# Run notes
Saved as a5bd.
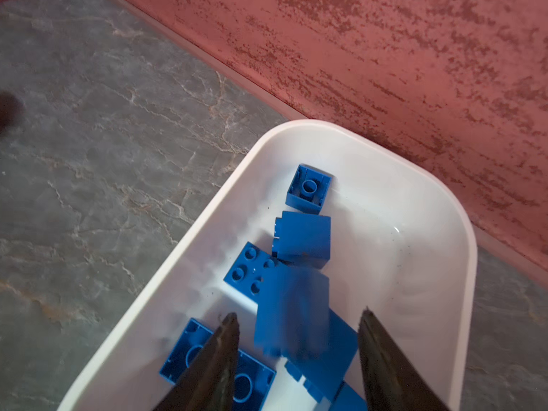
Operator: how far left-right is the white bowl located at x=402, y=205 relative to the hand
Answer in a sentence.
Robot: That's 9.2 centimeters right.
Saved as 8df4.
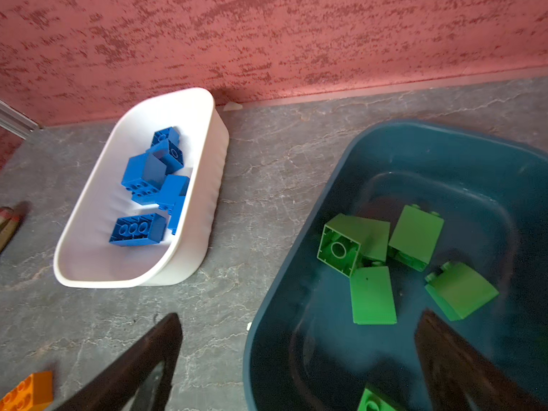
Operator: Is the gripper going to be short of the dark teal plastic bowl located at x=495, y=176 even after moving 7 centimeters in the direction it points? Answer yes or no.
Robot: Yes
